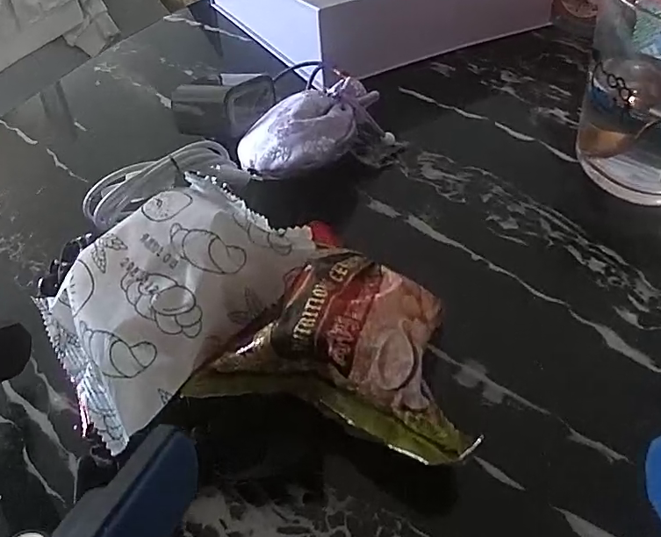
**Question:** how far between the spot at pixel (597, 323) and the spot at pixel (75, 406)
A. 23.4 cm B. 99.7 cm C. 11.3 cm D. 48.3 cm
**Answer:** A.

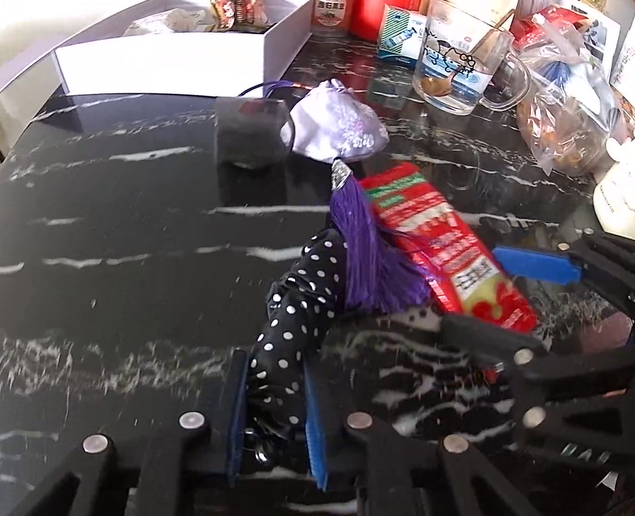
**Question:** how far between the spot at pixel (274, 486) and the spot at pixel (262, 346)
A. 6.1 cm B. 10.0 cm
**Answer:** A.

